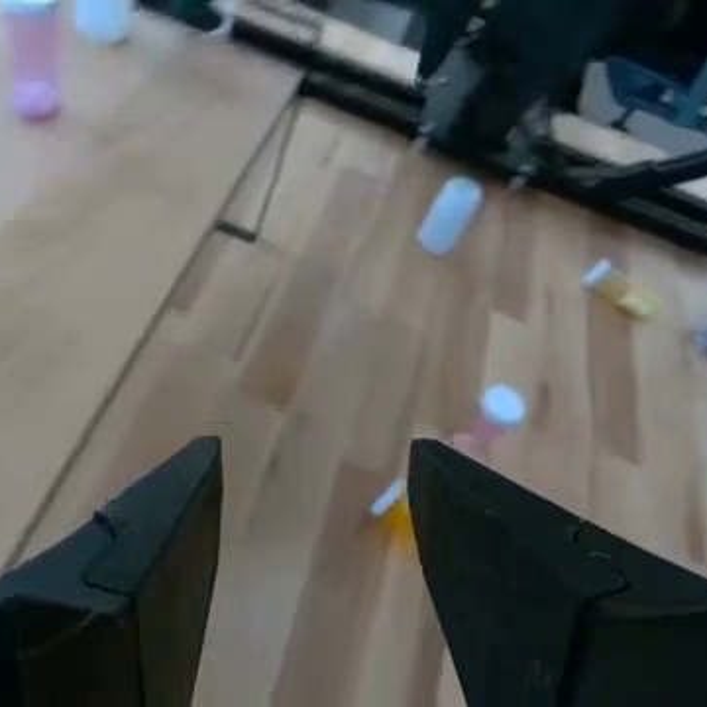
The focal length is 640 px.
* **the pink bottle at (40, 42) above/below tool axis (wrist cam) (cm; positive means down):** -9.4
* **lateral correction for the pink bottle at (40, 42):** left
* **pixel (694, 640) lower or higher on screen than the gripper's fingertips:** lower
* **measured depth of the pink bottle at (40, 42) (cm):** 29.7
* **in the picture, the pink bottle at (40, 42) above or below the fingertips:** above
